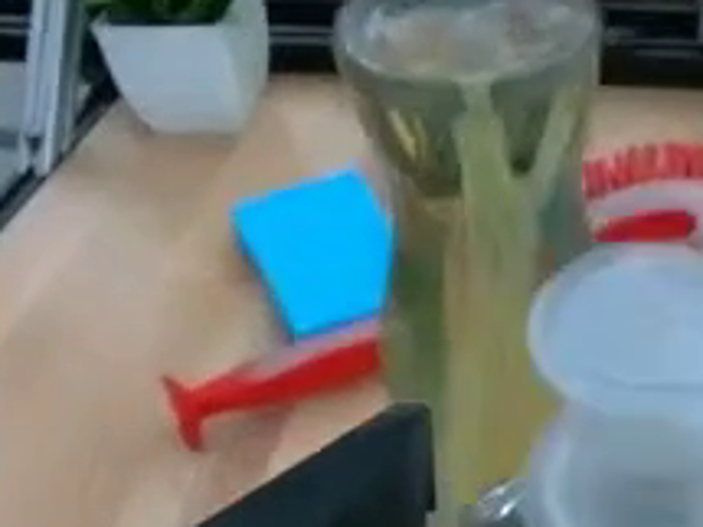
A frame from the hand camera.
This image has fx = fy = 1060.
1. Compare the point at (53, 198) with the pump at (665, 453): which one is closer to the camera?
the pump at (665, 453)
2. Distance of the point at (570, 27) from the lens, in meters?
0.235 m
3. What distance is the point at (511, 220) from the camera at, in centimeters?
26.1 cm
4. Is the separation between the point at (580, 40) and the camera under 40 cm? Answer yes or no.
yes
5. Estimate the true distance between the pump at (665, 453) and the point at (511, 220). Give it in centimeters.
16.9 cm
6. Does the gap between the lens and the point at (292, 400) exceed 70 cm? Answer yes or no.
no
